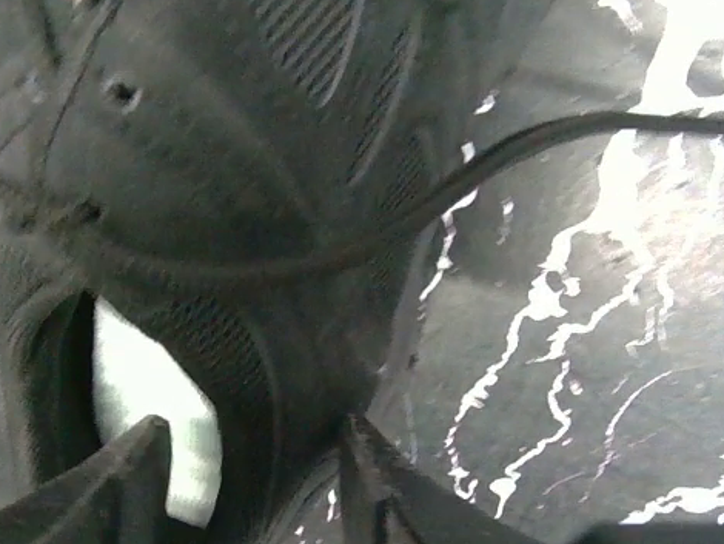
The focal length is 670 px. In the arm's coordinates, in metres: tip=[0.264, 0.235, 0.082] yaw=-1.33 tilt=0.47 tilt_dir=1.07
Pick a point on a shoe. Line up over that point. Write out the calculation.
Shoe: at (242, 104)
Spot straight below the gripper: (250, 429)
Offset right in the image: about 0.013 m
Offset up in the image: about 0.076 m
Image right, in the arm's axes = (cos(yaw), sin(yaw)) = (cos(-1.33), sin(-1.33)) = (0.238, -0.971)
Image up, in the arm's axes = (-sin(yaw), cos(yaw)) = (0.971, 0.238)
Move = offset right * image right + offset up * image up = 0.013 * (0.238, -0.971) + 0.076 * (0.971, 0.238) = (0.077, 0.005) m
New position = tip + move = (0.264, 0.235) + (0.077, 0.005) = (0.341, 0.240) m
Length of the move = sqrt(0.077^2 + 0.005^2) = 0.077 m
Lined up before the move (within 0.02 m)? 0.077 >= 0.02, so no
